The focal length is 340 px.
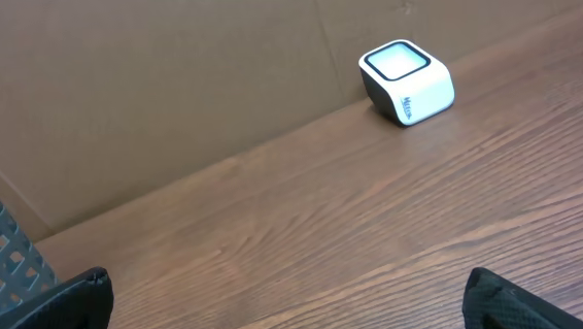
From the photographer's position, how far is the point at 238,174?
0.555m

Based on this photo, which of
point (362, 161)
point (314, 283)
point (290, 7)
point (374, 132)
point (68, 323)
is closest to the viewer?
point (68, 323)

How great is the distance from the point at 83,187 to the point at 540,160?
2.336 feet

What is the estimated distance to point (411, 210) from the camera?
0.342 metres

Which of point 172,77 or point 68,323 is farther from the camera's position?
point 172,77

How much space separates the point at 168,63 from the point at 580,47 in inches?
24.52

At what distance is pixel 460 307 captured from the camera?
0.088 m

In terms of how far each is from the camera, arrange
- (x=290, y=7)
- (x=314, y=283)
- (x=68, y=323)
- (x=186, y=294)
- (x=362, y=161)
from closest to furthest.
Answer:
(x=68, y=323) → (x=314, y=283) → (x=186, y=294) → (x=362, y=161) → (x=290, y=7)

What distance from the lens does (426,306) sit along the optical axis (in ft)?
0.829

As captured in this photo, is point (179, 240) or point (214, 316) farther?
point (179, 240)

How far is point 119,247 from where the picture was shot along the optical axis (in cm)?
49.9

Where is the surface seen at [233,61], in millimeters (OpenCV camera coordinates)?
(-100, -176, 569)

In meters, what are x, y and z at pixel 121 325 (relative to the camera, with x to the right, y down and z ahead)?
(-0.187, 0.176, 0.355)

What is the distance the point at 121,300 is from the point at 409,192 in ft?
1.177

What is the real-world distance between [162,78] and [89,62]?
0.117m

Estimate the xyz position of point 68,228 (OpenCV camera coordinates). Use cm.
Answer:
(-45.6, 13.0, 66.2)

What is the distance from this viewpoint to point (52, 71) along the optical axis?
534 millimetres

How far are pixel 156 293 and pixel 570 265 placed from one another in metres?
0.388

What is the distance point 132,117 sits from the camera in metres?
0.586

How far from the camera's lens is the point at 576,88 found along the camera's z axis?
412mm

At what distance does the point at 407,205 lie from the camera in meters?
0.350

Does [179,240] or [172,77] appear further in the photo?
[172,77]

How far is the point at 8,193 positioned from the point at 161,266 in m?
0.426
